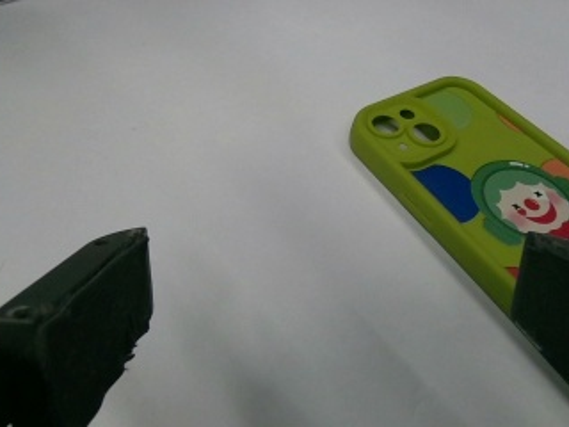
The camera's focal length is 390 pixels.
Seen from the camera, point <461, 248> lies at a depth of 142 mm.
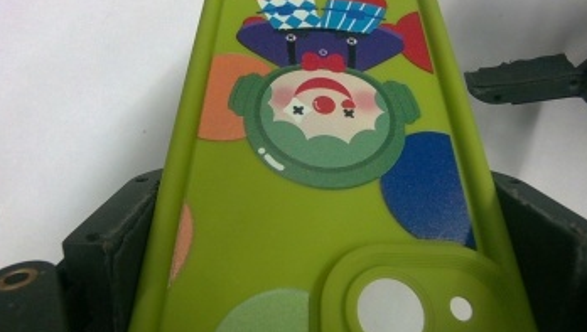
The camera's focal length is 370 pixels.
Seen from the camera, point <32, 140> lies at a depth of 169 mm.
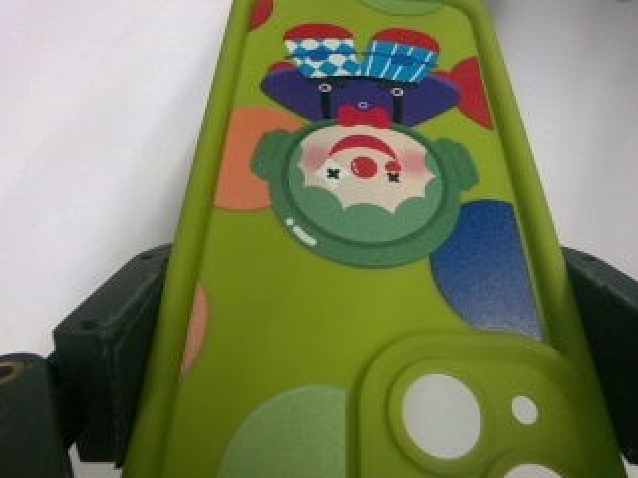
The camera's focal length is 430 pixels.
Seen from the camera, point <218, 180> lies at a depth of 84 mm.
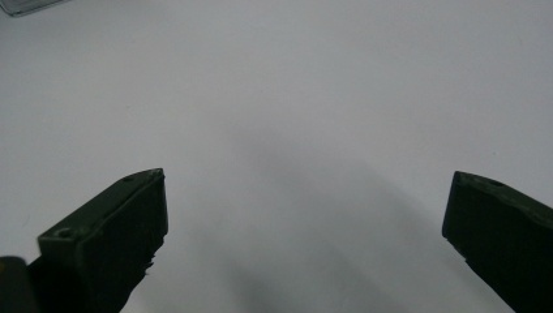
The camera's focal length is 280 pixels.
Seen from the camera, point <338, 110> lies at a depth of 181 mm.
